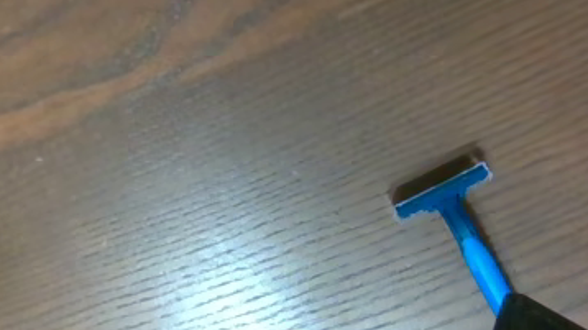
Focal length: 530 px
I need the actual distance from the spot at pixel (201, 225) to the spot at pixel (488, 138), not the on-screen one.
A) 13.2 cm
B) 4.3 cm
C) 7.5 cm
Answer:
A
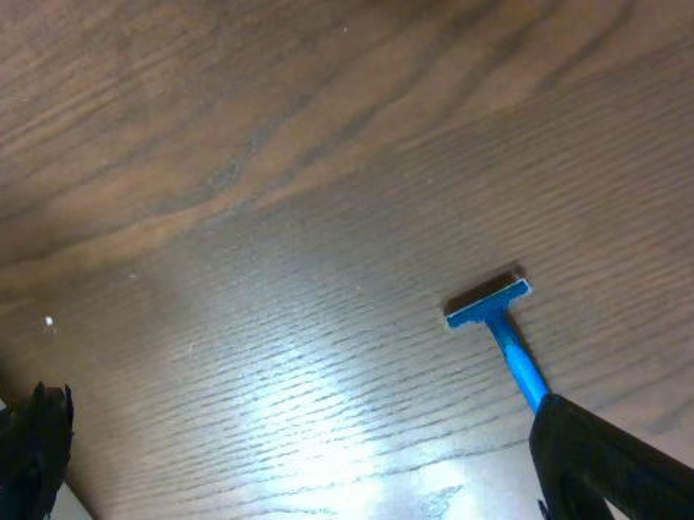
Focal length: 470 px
I need the actual distance from the spot at pixel (441, 52) to the spot at pixel (662, 387), not the on-screen one.
A) 34.1 cm
B) 6.4 cm
C) 11.2 cm
D) 19.5 cm
Answer:
D
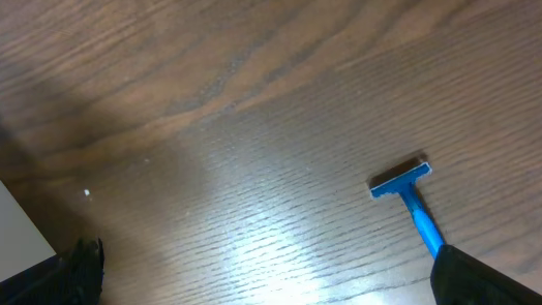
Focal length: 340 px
I need the actual distance from the spot at pixel (432, 148) to the spot at pixel (455, 232), not the on-screen one.
A) 6.4 cm
B) 11.7 cm
Answer:
A
